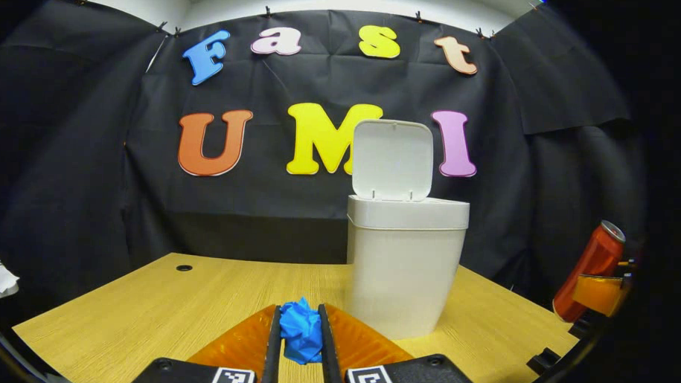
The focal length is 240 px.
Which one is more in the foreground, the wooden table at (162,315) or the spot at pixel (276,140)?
The wooden table at (162,315).
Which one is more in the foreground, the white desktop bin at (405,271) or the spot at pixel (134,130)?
The white desktop bin at (405,271).
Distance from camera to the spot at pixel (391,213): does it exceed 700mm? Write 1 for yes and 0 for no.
0
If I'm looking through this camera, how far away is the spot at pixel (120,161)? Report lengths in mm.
Around 603mm.
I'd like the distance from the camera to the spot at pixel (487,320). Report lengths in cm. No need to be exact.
Around 37cm.
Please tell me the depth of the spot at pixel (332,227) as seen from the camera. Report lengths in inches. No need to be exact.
Around 30in.
